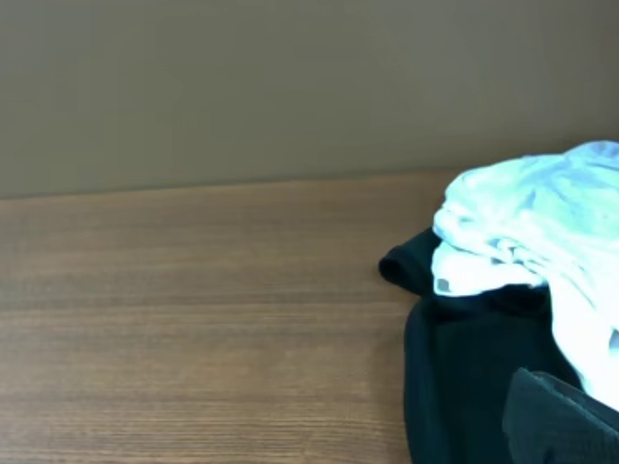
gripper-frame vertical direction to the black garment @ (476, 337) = Down.
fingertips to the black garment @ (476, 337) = 27.7 cm.
